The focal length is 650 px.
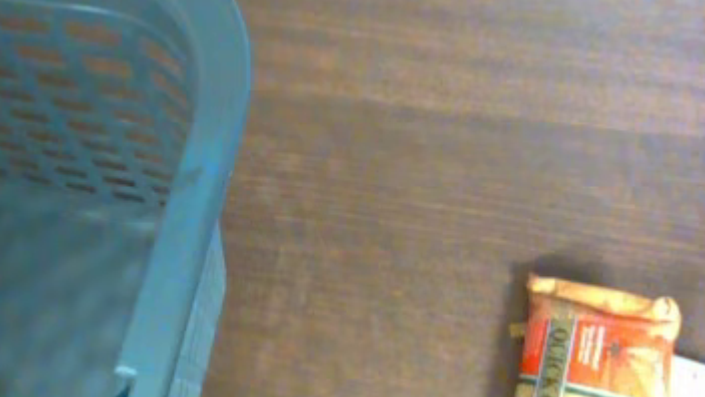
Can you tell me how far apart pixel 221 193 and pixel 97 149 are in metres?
0.218

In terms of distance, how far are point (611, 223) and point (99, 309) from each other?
1.217ft

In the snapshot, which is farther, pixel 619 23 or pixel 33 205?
pixel 619 23

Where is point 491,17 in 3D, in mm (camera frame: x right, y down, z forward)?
(109, -146, 557)

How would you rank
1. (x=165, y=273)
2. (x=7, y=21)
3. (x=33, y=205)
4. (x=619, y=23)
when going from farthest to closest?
(x=619, y=23), (x=33, y=205), (x=7, y=21), (x=165, y=273)

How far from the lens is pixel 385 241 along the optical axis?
19.24 inches

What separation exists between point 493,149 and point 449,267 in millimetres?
100

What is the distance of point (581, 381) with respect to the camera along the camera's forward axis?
41.7 cm

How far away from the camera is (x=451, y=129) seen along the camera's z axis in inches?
20.54

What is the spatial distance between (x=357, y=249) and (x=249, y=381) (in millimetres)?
124

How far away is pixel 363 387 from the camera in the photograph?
0.452 m

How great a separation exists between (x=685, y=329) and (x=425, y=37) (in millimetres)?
286

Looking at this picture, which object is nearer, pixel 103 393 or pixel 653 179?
pixel 103 393

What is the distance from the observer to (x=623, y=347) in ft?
1.383

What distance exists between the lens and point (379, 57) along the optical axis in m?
0.542

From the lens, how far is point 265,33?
54.8 cm

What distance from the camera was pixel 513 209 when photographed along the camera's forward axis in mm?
500

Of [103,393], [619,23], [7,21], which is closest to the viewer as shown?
[7,21]

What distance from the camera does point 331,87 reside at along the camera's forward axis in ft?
1.745

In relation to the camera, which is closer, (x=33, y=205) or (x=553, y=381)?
(x=553, y=381)

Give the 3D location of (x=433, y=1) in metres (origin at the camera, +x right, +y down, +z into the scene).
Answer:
(0.064, -0.163, 0.562)

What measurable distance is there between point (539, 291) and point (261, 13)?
1.031 feet

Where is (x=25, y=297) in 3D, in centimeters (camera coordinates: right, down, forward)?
(-23.4, 7.1, 43.3)
